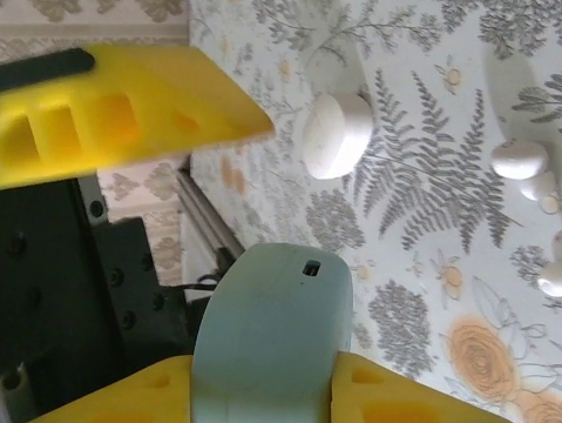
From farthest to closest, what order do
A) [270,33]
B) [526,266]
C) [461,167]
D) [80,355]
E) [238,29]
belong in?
[238,29] → [270,33] → [461,167] → [526,266] → [80,355]

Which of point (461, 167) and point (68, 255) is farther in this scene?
point (461, 167)

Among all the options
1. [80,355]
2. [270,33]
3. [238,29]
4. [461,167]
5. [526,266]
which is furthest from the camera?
[238,29]

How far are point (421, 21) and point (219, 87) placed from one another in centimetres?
17.0

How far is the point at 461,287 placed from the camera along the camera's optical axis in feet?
0.78

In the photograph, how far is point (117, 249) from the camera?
15.4 cm

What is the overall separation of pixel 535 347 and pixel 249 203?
32.0 cm

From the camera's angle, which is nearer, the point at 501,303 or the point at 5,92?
the point at 5,92

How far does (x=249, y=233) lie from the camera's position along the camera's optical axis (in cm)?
49.6

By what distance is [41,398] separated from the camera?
12.5 cm

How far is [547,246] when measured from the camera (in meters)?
0.19

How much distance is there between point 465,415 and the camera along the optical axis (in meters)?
0.07

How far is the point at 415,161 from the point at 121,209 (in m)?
0.58

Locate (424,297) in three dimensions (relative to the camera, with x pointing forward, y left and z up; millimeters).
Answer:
(265, -81, -49)

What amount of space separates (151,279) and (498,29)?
17.5cm

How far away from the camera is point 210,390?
8.0 centimetres

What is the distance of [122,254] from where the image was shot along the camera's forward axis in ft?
0.51

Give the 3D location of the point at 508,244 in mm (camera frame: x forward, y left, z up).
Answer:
(210, -102, -15)

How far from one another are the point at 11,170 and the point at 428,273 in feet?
0.72

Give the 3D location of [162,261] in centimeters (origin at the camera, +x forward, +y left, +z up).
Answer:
(81.1, 21.3, -8.9)

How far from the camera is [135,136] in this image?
94mm

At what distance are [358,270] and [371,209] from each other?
4.9 cm

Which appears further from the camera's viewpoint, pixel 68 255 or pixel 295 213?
pixel 295 213
